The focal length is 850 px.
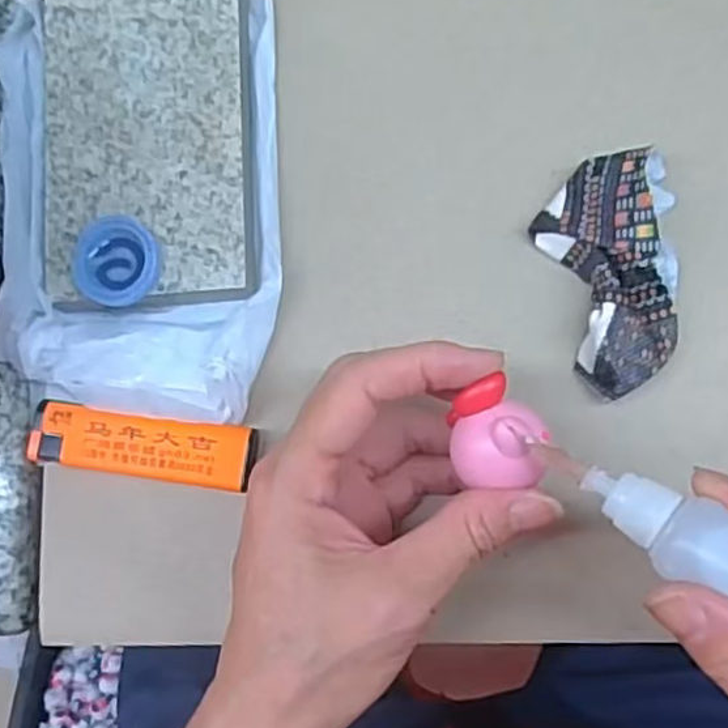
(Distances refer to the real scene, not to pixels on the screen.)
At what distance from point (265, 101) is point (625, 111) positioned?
0.423ft

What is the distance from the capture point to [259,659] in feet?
0.766

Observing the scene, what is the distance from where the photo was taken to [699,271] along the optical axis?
0.302 meters

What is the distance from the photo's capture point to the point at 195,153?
306 millimetres

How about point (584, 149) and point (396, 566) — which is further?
point (584, 149)

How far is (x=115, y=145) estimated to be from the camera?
30.9 centimetres

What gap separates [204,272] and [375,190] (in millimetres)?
70

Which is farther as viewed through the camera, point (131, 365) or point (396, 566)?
point (131, 365)

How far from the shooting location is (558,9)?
0.320m

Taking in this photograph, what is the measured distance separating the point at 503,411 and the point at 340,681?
0.090 meters

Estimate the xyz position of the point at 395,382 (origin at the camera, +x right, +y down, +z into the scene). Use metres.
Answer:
(0.009, 0.005, 0.243)

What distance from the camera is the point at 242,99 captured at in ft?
1.016

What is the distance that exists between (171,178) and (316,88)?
0.065 m

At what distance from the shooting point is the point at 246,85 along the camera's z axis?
314mm

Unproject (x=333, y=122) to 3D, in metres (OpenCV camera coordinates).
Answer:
(-0.012, -0.089, 0.321)

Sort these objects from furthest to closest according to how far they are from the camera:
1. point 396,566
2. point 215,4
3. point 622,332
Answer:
point 215,4 → point 622,332 → point 396,566

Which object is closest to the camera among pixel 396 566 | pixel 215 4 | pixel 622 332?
pixel 396 566

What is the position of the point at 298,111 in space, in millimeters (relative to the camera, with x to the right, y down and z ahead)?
(-25, -93, 322)

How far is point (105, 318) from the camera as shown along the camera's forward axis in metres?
0.311

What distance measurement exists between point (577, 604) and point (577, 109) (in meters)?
0.173

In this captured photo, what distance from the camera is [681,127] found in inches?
12.12
